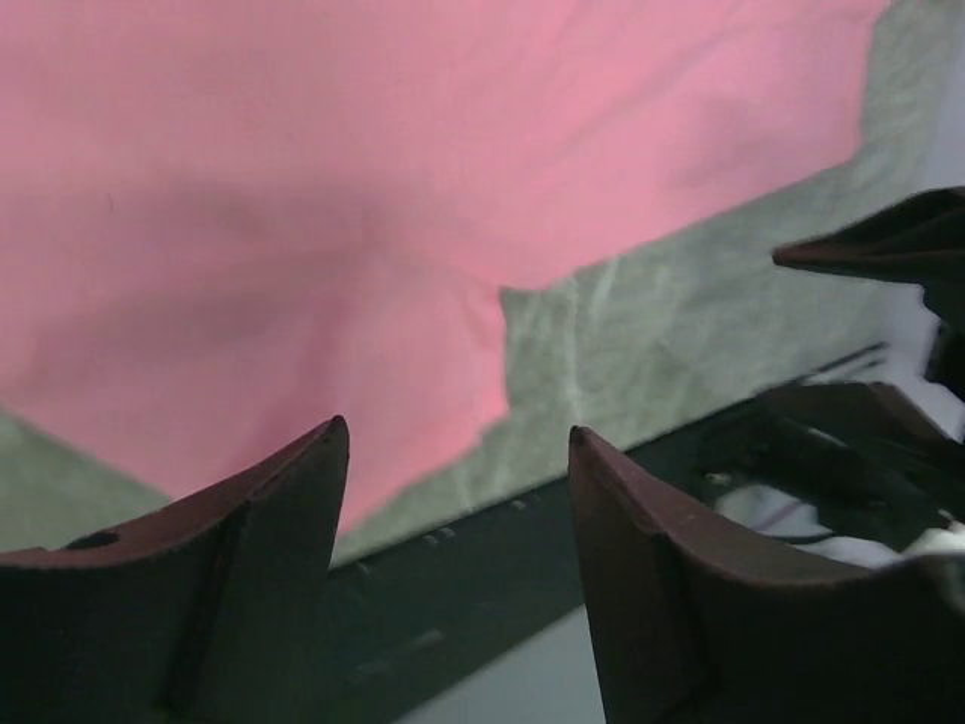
Please say if the pink cloth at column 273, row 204 is on the left or right of the tool.
Answer:
left
Quick check: fingertips to the pink cloth, along the approach axis, how far? Report lengths in centimetres.
Answer:
approximately 10 cm
